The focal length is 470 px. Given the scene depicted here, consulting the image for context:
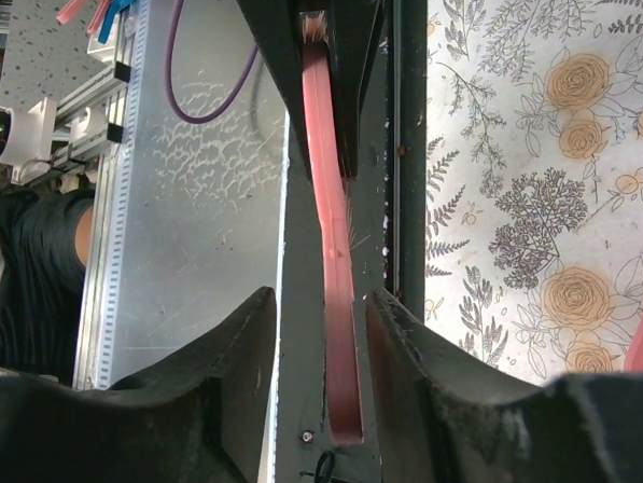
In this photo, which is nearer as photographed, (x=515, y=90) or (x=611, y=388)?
(x=611, y=388)

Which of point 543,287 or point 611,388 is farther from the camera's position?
point 543,287

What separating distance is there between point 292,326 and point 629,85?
32.7cm

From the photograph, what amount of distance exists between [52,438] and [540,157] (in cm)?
34.4

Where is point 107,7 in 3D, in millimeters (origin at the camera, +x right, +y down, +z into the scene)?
(-381, -416, 821)

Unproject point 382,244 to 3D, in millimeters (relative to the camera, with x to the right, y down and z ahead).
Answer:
(52, 2, 397)

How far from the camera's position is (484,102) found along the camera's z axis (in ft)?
1.170

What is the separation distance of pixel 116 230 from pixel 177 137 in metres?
0.187

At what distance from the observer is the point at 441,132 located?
0.378 meters

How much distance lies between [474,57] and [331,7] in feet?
0.822

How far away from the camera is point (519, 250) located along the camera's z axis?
1.062 ft

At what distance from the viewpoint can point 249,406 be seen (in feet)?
0.337

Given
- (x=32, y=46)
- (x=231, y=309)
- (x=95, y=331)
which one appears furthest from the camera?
(x=32, y=46)

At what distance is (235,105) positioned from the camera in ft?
1.845

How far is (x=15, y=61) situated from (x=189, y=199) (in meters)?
1.594

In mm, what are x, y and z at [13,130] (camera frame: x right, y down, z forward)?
(-590, -211, 885)

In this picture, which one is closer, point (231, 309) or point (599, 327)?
point (599, 327)

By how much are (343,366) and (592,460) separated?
99 mm

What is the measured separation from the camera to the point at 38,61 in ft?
5.413

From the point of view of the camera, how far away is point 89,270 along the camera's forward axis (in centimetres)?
76.1

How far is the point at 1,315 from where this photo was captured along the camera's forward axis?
934 millimetres

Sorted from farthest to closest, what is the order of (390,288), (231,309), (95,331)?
(95,331)
(231,309)
(390,288)

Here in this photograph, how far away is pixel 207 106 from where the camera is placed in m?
0.602
